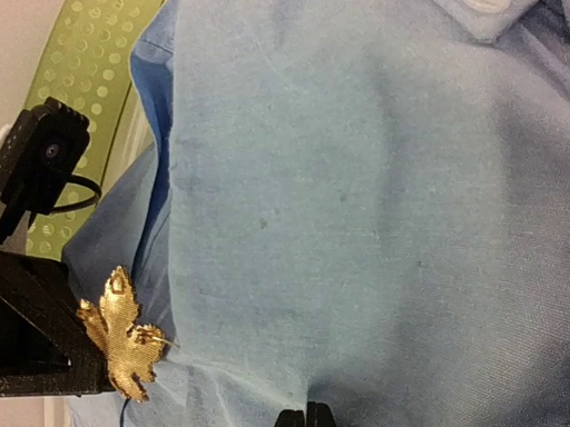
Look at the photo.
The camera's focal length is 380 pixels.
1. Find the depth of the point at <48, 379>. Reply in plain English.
Approximately 121 mm.
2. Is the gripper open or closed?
Closed or nearly closed
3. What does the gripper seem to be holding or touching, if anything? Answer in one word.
Fabric
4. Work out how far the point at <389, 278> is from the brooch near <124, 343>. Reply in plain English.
Estimated: 93 mm.
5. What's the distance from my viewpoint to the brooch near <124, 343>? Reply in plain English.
119 mm, roughly.
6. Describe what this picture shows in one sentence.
A large piece of blue fabric fills most of the view, with a shiny gold leaf-shaped ornament, a black frame and a small black camera-like device on the left, a green dotted strip behind them, and two dark gripper tips at the bottom edge.
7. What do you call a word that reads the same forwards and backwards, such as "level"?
It is called a palindrome.
